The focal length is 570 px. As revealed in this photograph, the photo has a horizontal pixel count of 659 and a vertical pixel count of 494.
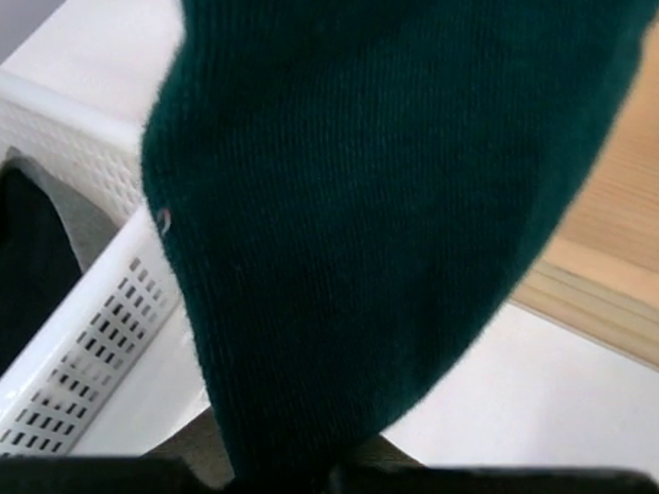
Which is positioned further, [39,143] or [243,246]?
[39,143]

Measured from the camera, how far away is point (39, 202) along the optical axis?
317mm

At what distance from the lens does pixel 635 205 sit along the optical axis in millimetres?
311

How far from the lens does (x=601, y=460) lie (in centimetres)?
25.2

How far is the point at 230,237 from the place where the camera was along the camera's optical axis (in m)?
0.070

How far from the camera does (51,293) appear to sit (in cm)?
30.1

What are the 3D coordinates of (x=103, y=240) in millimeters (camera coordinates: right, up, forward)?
(-127, 4, 312)

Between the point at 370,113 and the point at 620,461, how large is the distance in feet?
0.786

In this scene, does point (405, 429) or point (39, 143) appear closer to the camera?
point (405, 429)

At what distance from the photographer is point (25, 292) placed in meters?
0.305

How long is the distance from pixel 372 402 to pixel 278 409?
15 mm

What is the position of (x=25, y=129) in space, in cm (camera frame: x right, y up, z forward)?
(-18.2, 7.0, 33.0)

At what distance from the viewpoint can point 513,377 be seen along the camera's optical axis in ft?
0.915

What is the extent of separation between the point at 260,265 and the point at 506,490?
0.148 ft

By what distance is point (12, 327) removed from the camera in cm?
29.9

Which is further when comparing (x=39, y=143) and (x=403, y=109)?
(x=39, y=143)

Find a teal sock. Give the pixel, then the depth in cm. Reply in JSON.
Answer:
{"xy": [385, 184], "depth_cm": 8.1}

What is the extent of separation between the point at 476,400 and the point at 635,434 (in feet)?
0.227
